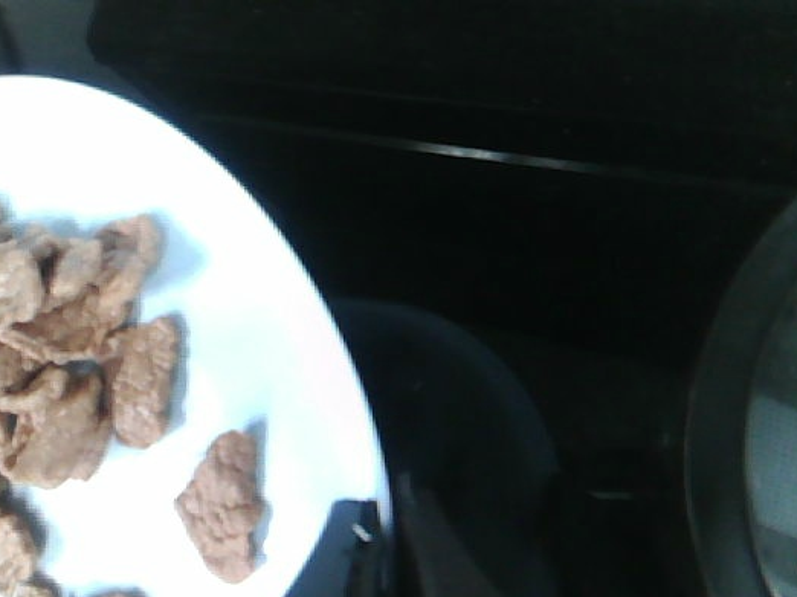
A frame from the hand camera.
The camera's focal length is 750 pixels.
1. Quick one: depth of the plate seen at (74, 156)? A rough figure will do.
About 14 cm.
